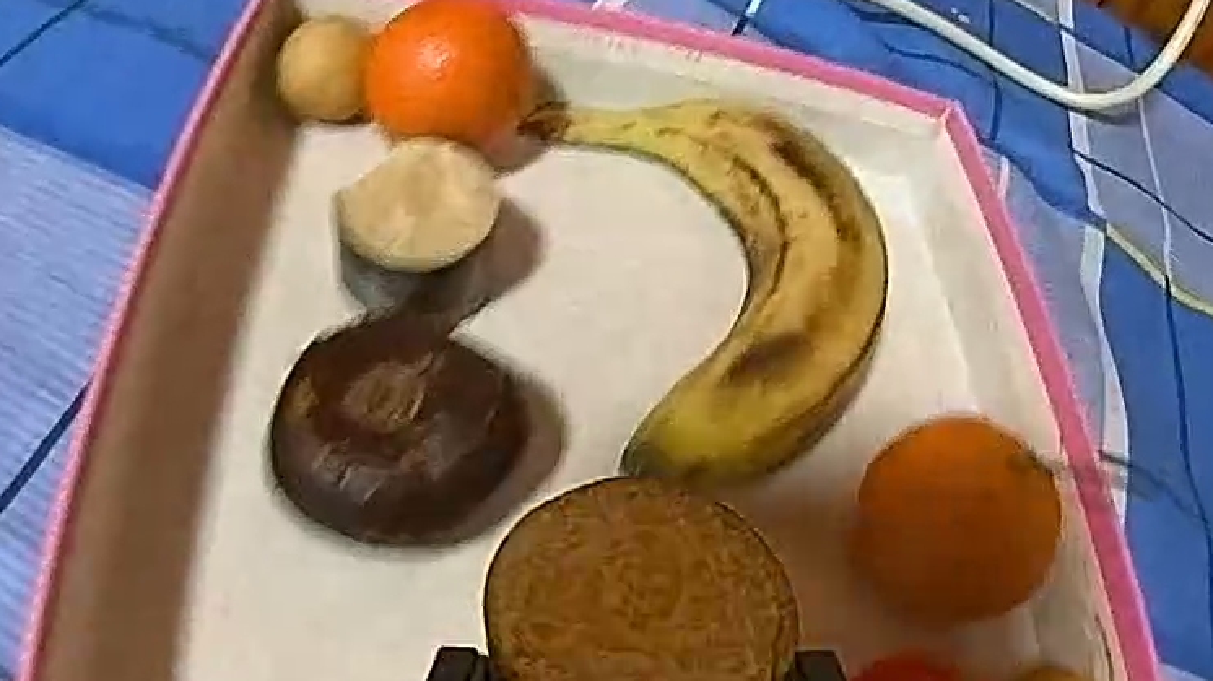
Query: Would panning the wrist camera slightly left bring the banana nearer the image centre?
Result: No
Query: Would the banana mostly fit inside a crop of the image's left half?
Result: No
